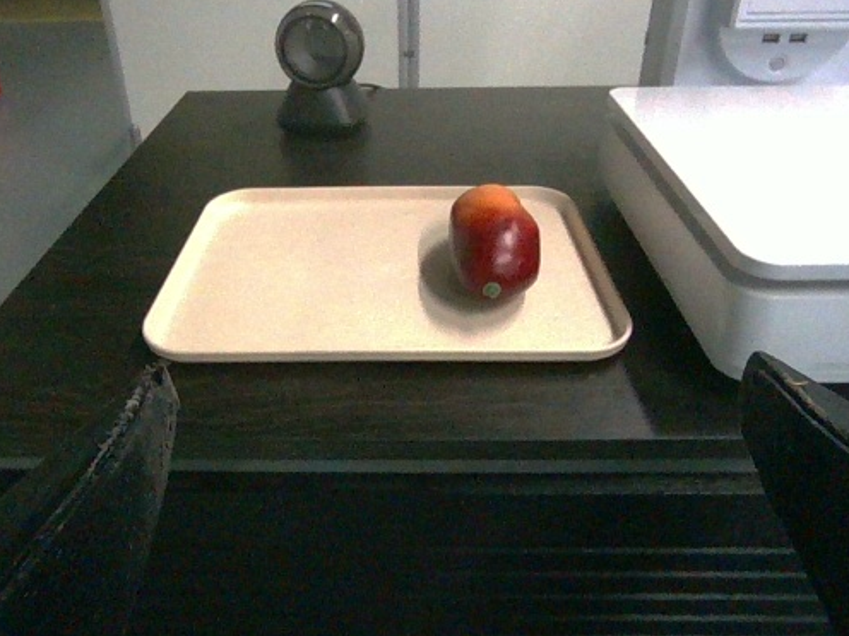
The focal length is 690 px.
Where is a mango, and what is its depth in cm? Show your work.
Location: (493, 240)
Opposite edges: (451, 242), (540, 242)
Size in the image = 540 − 451 = 89 px
Actual size ≈ 5.7 cm
Depth = focal length × actual size ÷ size in the image = 690 × 5.7 ÷ 89 = 44.2 cm
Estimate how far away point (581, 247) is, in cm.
51.8
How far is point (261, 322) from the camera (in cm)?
44.7
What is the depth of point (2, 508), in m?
0.073
